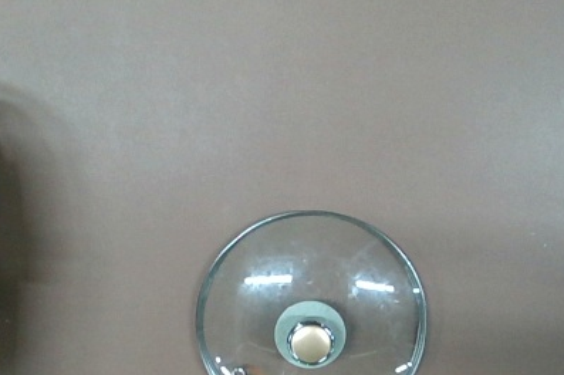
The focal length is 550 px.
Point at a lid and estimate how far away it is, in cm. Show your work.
Position in the image: (374, 306)
Endpoints: (195, 322), (426, 322)
Apparent span = 426 − 195 = 231 px
Physical span ≈ 24.2 cm
Distance from the camera = focal length × physical span ÷ apparent span = 550 × 24.2 ÷ 231 = 57.6 cm
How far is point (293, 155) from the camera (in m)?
0.55
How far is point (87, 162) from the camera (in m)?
0.56
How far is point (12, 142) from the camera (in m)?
0.56
